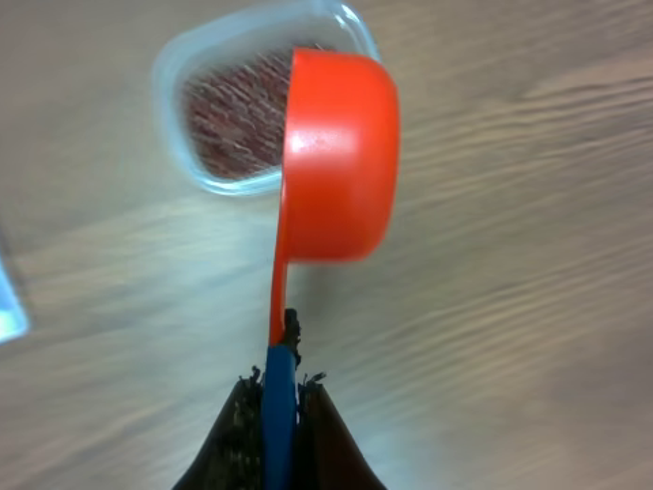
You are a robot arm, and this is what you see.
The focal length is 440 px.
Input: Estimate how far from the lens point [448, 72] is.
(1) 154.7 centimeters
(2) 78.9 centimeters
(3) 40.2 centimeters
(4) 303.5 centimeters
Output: (3) 40.2 centimeters
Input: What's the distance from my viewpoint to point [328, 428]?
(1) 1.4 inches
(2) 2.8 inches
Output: (2) 2.8 inches
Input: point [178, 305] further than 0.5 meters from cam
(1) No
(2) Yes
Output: (1) No
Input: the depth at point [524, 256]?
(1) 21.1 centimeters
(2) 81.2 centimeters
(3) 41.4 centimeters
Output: (3) 41.4 centimeters
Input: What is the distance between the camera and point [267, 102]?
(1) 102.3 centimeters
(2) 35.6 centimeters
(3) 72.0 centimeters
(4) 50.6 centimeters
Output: (2) 35.6 centimeters
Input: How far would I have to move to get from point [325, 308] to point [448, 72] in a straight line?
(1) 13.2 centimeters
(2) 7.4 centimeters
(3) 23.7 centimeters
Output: (3) 23.7 centimeters
